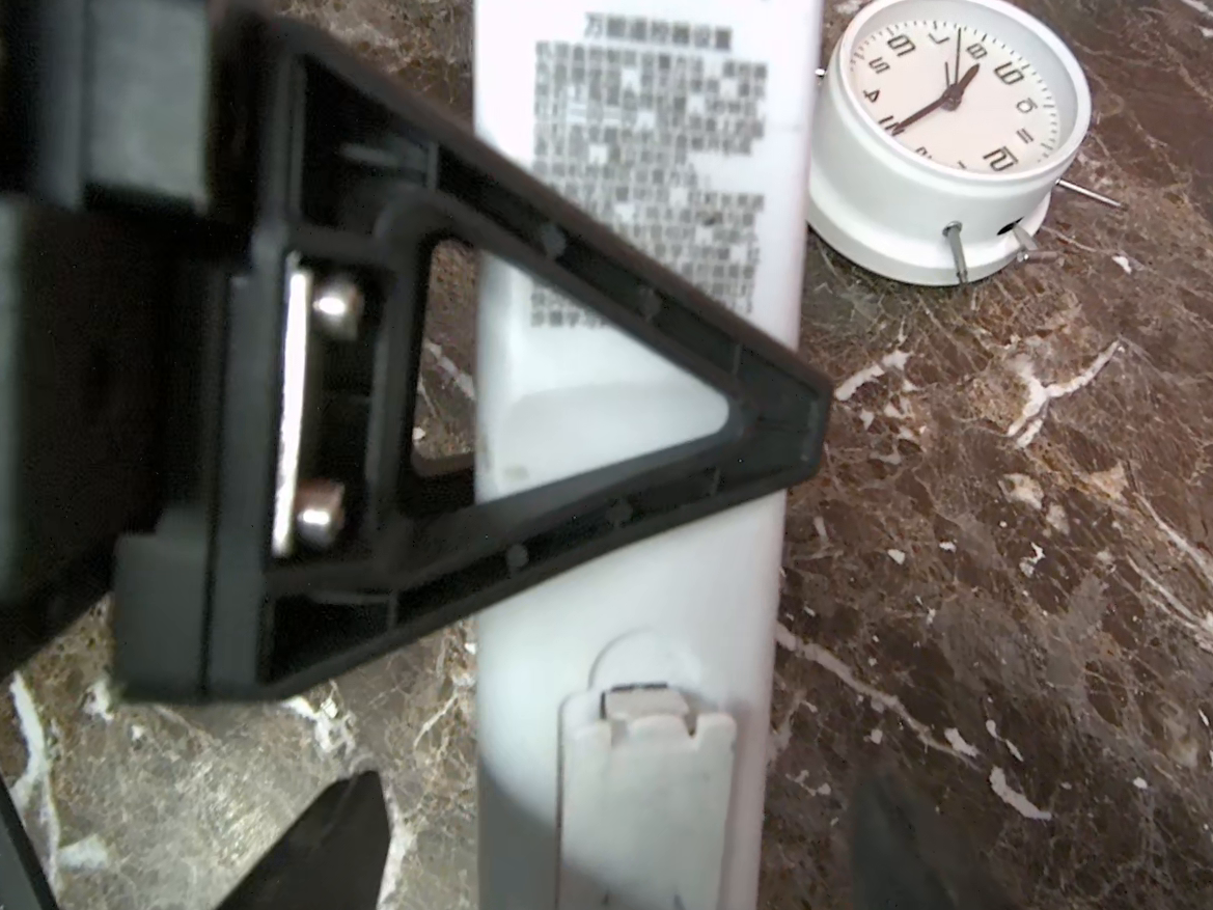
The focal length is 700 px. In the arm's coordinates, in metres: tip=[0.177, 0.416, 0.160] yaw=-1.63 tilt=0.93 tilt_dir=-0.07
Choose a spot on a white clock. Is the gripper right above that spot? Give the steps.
White clock: pixel (956, 95)
Spot straight below the gripper: (602, 815)
Error right in the picture: about 0.144 m
Error up in the picture: about 0.238 m
Picture right, in the arm's axes = (cos(yaw), sin(yaw)) = (cos(-1.63), sin(-1.63)) = (-0.059, -0.998)
Picture up, in the arm's axes = (-sin(yaw), cos(yaw)) = (0.998, -0.059)
Move = error right * picture right + error up * picture up = 0.144 * (-0.059, -0.998) + 0.238 * (0.998, -0.059) = (0.229, -0.158) m
Target = tip + move = (0.177, 0.416) + (0.229, -0.158) = (0.406, 0.258) m
Length of the move = sqrt(0.229^2 + (-0.158)^2) = 0.278 m
Lined up (within 0.02 m)? 0.278 >= 0.02, so no
